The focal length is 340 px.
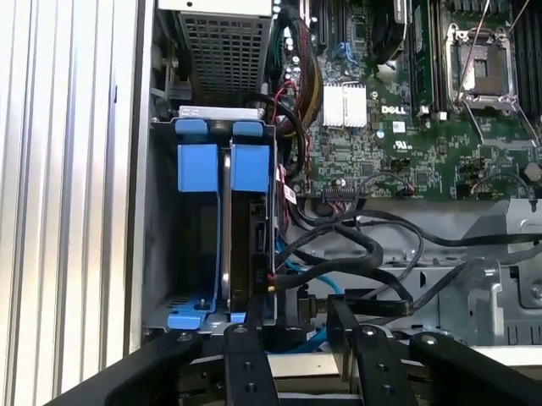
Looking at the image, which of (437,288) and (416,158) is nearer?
(437,288)

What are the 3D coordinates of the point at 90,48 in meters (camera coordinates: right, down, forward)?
(-0.185, -0.164, 0.341)

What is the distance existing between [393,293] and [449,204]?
16.3 cm

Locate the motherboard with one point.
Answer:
[398,144]

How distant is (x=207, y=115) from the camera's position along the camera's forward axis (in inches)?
7.36

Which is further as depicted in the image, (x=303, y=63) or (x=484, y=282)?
(x=303, y=63)

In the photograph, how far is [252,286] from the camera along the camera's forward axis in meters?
0.183

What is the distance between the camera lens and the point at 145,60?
6.88 inches

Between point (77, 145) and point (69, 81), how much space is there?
6.7 cm

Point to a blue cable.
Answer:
(326,280)

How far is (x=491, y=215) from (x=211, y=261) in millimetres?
248

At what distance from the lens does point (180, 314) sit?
0.175m

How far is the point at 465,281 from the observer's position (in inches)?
8.64

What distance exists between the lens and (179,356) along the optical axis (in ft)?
0.325

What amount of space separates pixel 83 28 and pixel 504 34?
45.0 cm

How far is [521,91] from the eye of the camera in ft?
1.181

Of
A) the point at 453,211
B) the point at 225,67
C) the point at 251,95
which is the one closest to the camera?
the point at 225,67

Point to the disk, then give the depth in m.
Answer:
(247,245), 0.189 m

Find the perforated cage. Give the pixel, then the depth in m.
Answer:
[224, 55], 0.226 m

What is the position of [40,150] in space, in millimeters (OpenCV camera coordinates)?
(-225, -56, 324)

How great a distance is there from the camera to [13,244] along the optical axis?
312mm
